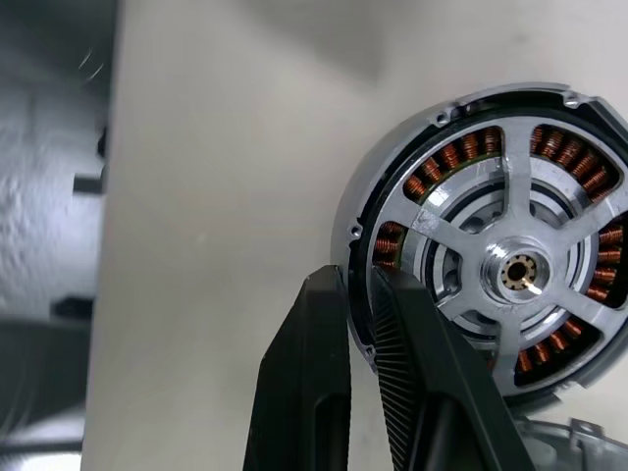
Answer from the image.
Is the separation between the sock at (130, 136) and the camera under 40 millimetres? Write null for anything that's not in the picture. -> null
Can the camera see the spoked rotor right now? -> yes
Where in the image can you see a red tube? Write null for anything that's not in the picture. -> null
